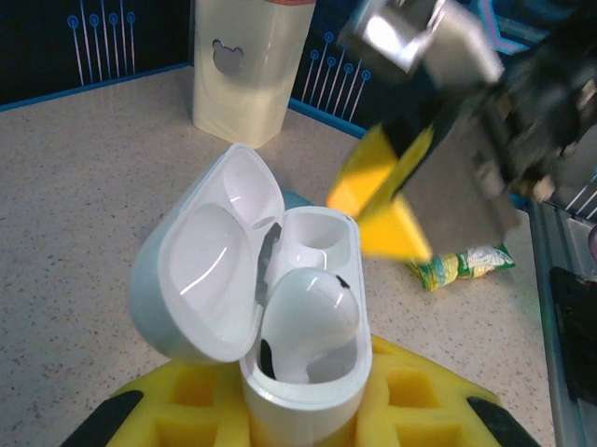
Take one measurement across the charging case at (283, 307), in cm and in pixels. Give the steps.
Real size ~ 4.0 cm
Edge pixels: (168, 214), (367, 376)
Size in pixels = sqrt((367 - 168)**2 + (376 - 214)**2) = 257 px
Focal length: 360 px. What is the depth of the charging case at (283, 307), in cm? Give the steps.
Depth = focal length * real size / size in pixels = 360 * 4.0 / 257 = 5.6 cm
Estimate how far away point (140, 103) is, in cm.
57.3
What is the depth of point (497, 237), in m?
0.163
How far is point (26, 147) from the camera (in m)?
0.423
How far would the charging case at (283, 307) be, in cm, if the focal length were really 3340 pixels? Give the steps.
Depth = focal length * real size / size in pixels = 3340 * 4.0 / 257 = 52.0 cm
